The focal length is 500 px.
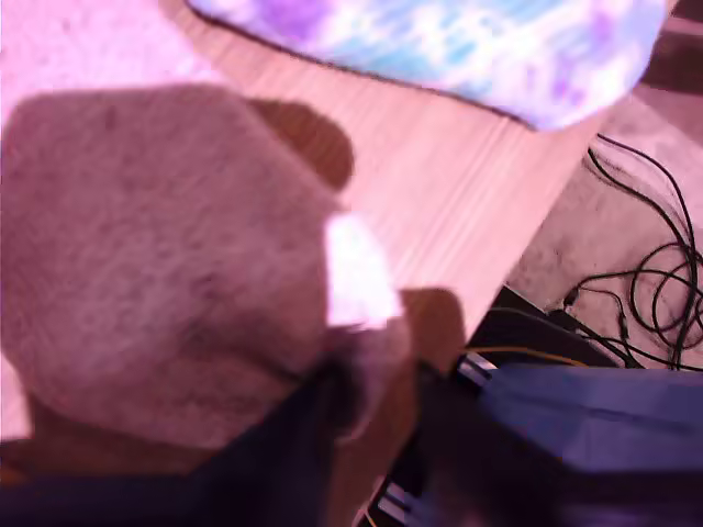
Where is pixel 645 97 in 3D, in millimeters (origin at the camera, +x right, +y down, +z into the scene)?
(588, -355, 1026)

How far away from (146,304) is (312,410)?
51mm

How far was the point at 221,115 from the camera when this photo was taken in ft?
0.388

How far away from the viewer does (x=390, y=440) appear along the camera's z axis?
0.139 metres

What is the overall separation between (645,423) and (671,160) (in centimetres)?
80.3

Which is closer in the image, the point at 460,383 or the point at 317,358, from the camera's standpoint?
the point at 317,358

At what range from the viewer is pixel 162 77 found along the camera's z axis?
11.4cm

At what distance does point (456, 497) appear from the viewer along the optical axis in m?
0.095

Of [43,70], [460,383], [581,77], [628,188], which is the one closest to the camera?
[43,70]

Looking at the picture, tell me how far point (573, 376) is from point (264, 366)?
0.528 m

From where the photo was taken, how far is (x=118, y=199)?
122 mm

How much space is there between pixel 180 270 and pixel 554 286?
94.1cm

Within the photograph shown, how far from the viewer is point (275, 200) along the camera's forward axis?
12.0cm

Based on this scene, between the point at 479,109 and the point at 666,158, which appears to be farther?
the point at 666,158

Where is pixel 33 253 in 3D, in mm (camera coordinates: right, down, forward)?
(-77, -4, 118)

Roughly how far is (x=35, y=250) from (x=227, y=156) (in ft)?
0.165

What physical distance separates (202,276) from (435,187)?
0.071m

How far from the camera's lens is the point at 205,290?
4.75 inches

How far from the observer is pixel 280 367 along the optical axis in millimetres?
123

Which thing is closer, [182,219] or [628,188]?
[182,219]

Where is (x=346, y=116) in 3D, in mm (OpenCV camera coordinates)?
(-4, -44, 143)

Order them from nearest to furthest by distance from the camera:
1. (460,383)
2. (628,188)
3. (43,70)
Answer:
(43,70) < (460,383) < (628,188)

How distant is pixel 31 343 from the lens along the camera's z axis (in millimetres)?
119
